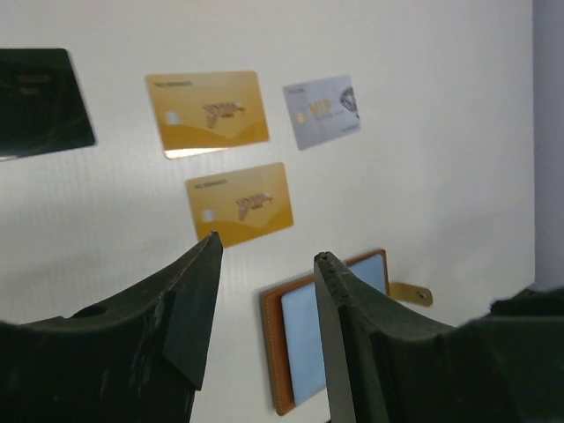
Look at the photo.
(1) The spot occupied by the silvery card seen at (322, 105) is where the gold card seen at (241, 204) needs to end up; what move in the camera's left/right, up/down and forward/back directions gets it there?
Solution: 3 inches to the right, 4 inches up, 2 inches forward
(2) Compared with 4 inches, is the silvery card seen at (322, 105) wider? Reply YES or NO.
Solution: NO
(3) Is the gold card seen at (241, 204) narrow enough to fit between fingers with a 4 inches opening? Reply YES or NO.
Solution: YES
